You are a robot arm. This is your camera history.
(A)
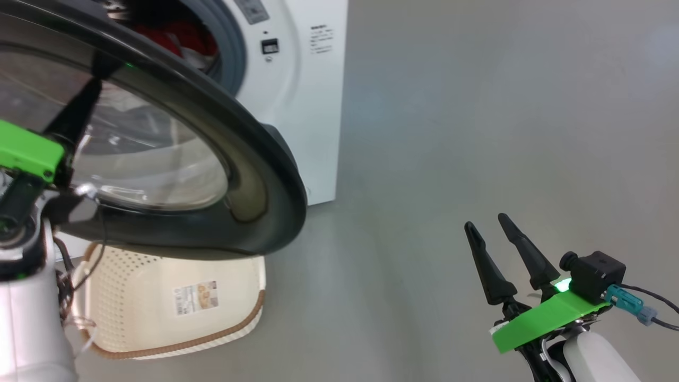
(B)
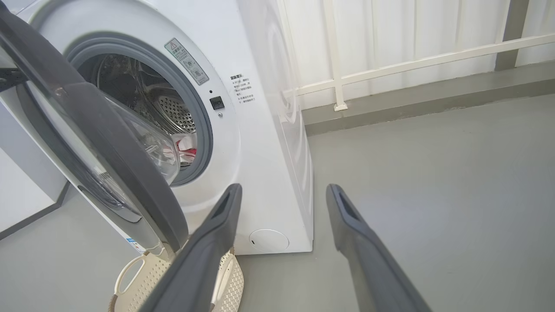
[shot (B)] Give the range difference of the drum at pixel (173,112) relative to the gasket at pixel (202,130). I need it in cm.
29.5 centimetres

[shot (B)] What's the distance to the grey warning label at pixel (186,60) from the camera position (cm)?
33.0 centimetres

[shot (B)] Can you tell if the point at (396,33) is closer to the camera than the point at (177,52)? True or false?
false

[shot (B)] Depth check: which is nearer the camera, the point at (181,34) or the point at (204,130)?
the point at (181,34)

